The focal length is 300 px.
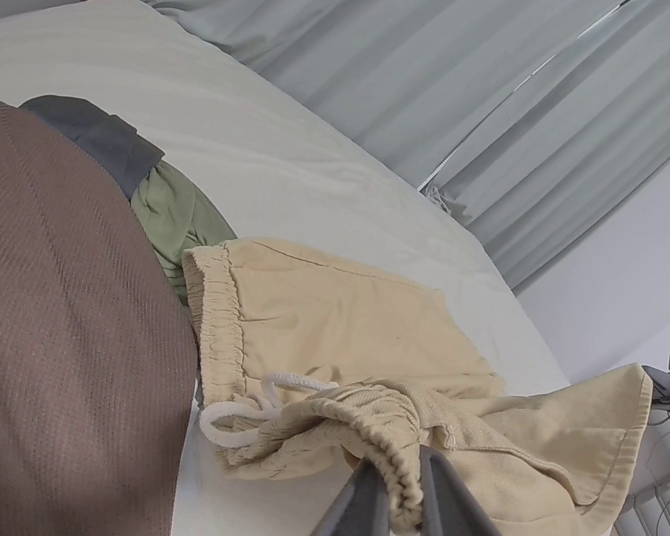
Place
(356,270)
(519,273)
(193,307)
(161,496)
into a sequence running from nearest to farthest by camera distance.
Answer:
1. (161,496)
2. (193,307)
3. (356,270)
4. (519,273)

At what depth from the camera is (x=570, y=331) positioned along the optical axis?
167.4 cm

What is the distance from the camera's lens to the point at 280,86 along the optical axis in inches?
40.12

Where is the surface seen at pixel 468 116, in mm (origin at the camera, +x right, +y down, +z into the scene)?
(553, -681, 1150)

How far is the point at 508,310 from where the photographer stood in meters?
0.955

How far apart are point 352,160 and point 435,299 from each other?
0.564 metres

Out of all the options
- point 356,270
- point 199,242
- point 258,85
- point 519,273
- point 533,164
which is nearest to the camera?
point 199,242

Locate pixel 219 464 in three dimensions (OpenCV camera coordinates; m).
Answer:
(-0.075, 0.115, 0.157)

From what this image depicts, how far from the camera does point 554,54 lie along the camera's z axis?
0.928m

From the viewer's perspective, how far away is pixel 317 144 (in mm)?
773

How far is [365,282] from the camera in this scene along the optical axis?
15.46 inches

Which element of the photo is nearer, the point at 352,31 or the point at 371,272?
the point at 371,272

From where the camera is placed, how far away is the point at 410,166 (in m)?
1.326

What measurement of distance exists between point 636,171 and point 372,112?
6.109ft

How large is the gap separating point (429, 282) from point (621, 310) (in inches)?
77.27

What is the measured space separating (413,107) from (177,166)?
1.075 metres

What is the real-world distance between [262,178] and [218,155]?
0.071 m

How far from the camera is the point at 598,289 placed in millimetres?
1585

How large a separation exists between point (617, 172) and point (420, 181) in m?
1.385

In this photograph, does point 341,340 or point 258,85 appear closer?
point 341,340

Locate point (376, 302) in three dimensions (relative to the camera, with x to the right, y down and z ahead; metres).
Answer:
(0.052, 0.043, 0.375)

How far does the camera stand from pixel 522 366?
2.056ft
